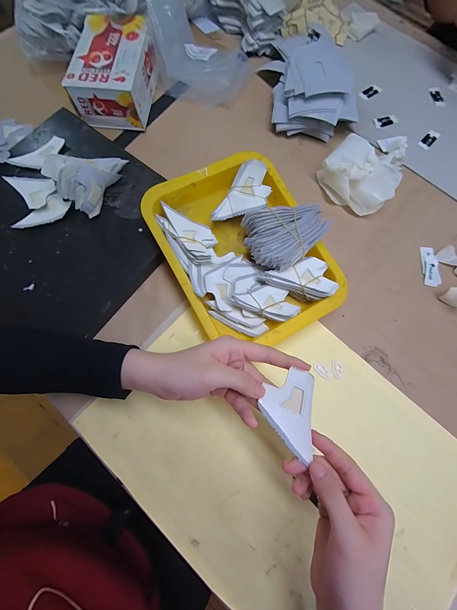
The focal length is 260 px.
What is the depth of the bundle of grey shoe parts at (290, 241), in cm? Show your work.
Endpoints: (241, 225), (330, 225)
Physical size ≈ 11.6 cm
Size in pixels = 330 - 241 = 89 px
Depth = focal length * physical size / size in pixels = 260 * 11.6 / 89 = 33.9 cm
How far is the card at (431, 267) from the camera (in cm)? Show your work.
Endpoints: (427, 247), (433, 287)
Physical size ≈ 6.2 cm
Size in pixels = sqrt((433 - 427)^2 + (287 - 247)^2) = 40 px
Depth = focal length * physical size / size in pixels = 260 * 6.2 / 40 = 40.3 cm
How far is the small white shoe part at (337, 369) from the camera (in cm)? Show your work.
Endpoints: (336, 360), (339, 380)
Physical size ≈ 2.7 cm
Size in pixels = sqrt((339 - 336)^2 + (380 - 360)^2) = 20 px
Depth = focal length * physical size / size in pixels = 260 * 2.7 / 20 = 35.1 cm
